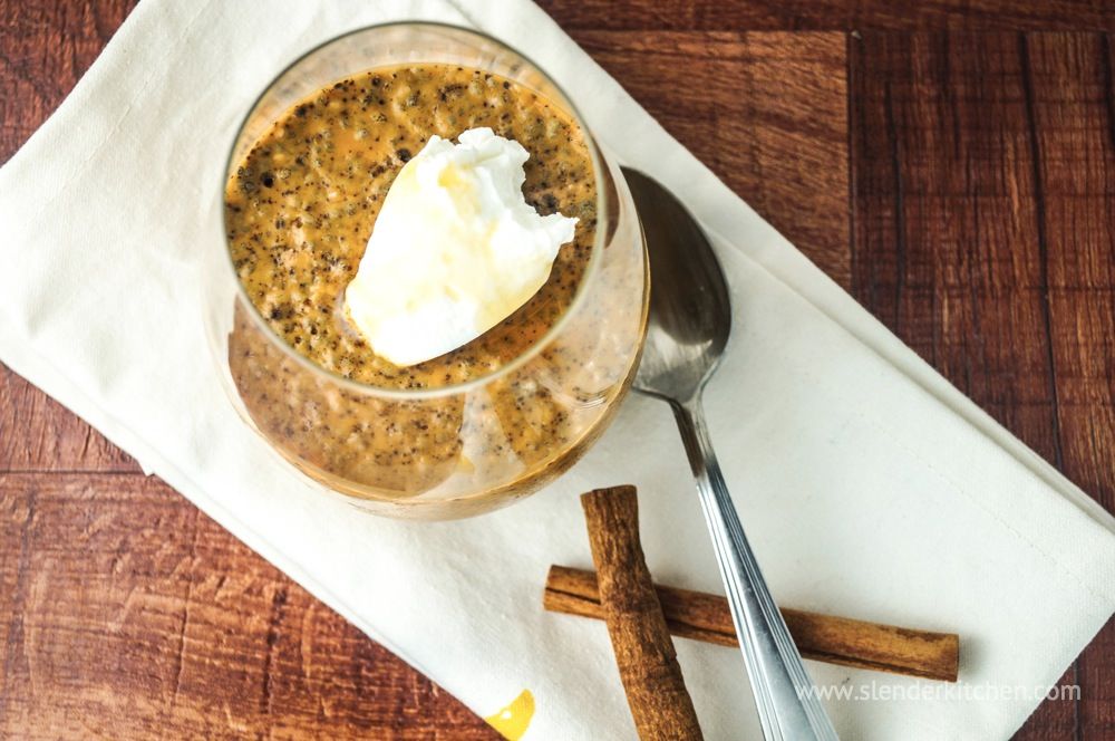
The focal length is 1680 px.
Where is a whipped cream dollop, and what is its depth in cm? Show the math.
Pixel: (452, 249)
Edge pixels: (378, 354), (523, 148)
Apparent size = sqrt((523 - 378)**2 + (354 - 148)**2) = 252 px
True size ~ 4.6 cm
Depth = focal length * true size / apparent size = 1680 * 4.6 / 252 = 30.7 cm
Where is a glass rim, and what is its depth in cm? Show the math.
Pixel: (513, 362)
Edge pixels: (272, 342), (583, 121)
Apparent size = sqrt((583 - 272)**2 + (342 - 121)**2) = 382 px
True size ~ 6.8 cm
Depth = focal length * true size / apparent size = 1680 * 6.8 / 382 = 29.9 cm
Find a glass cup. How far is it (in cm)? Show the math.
Pixel: (461, 417)
Edge pixels: (404, 26), (457, 515)
Apparent size = sqrt((457 - 404)**2 + (515 - 26)**2) = 492 px
True size ~ 9.4 cm
Depth = focal length * true size / apparent size = 1680 * 9.4 / 492 = 32.1 cm
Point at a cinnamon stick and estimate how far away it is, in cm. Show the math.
Pixel: (800, 623)
Edge pixels: (545, 589), (957, 660)
Apparent size = sqrt((957 - 545)**2 + (660 - 589)**2) = 418 px
True size ~ 9.3 cm
Depth = focal length * true size / apparent size = 1680 * 9.3 / 418 = 37.4 cm
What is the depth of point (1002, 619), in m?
0.378
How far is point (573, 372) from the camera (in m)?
0.317
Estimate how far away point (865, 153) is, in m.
0.409
